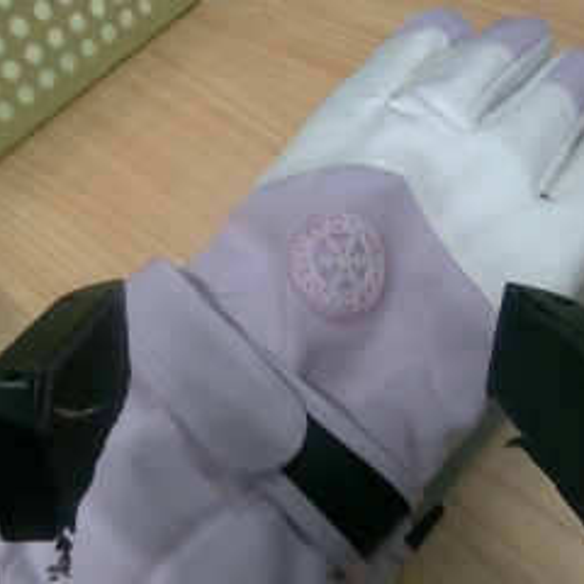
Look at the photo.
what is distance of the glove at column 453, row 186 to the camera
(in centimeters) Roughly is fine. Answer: ~14cm
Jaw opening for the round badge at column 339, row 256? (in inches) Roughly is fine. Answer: ~1in
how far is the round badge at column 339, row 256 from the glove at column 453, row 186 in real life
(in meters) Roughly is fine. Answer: ~0.04m
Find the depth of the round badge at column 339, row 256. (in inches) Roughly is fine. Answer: ~5in
